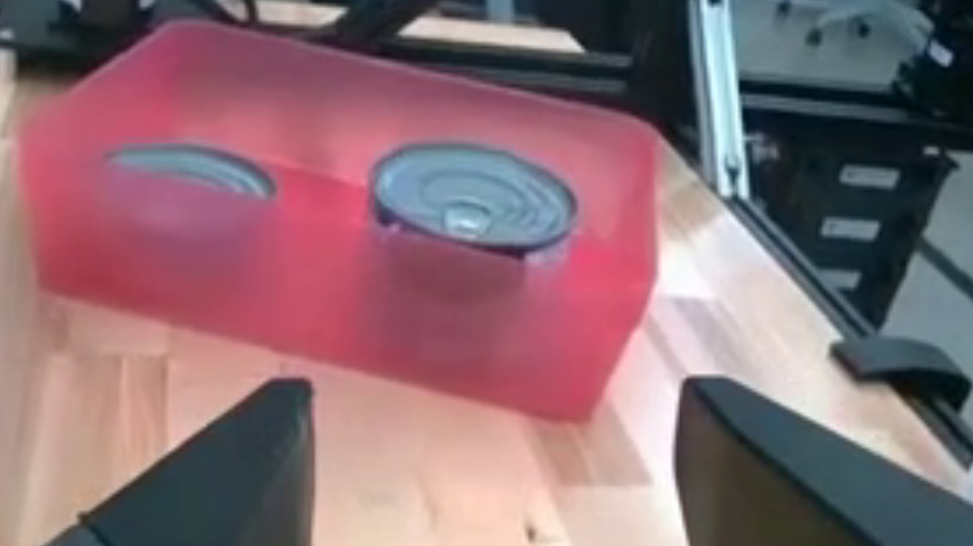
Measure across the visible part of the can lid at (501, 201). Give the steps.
Actual span ≈ 8.2 cm
Edge pixels: (377, 171), (574, 220)
Span in pixels = √((574 - 377)² + (220 - 171)²) = 203 px
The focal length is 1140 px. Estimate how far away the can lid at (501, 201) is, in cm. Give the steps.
Depth = focal length · actual span / span in pixels = 1140 · 8.2 / 203 = 46.0 cm
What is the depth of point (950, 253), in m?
2.782
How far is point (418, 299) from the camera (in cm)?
43.3
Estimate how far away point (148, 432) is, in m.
0.400
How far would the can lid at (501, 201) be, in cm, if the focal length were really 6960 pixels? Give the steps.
Depth = focal length · actual span / span in pixels = 6960 · 8.2 / 203 = 281.1 cm
